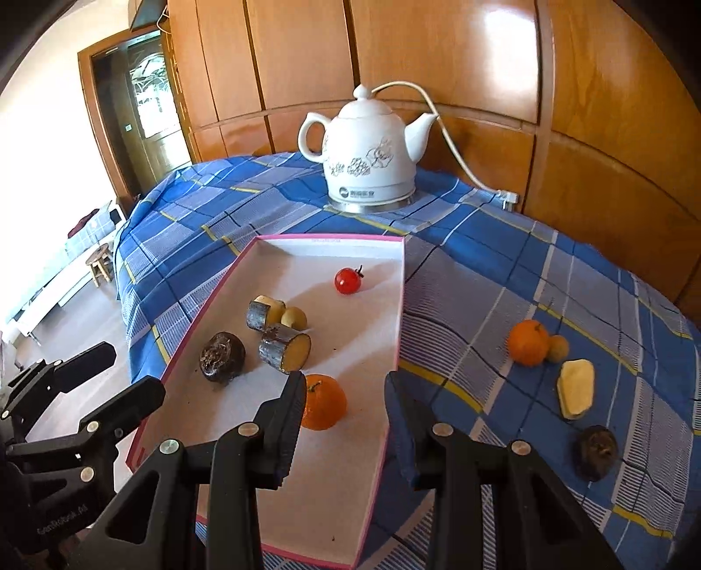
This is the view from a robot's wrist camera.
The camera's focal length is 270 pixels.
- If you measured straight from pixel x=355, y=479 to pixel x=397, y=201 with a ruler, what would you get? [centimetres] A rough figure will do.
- 37 centimetres
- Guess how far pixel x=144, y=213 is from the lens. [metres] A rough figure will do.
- 0.60 metres
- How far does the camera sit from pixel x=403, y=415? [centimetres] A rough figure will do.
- 8 centimetres
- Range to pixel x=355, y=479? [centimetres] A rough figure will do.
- 15 centimetres
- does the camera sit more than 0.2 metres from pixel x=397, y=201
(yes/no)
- yes
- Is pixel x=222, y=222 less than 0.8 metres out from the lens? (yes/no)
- yes
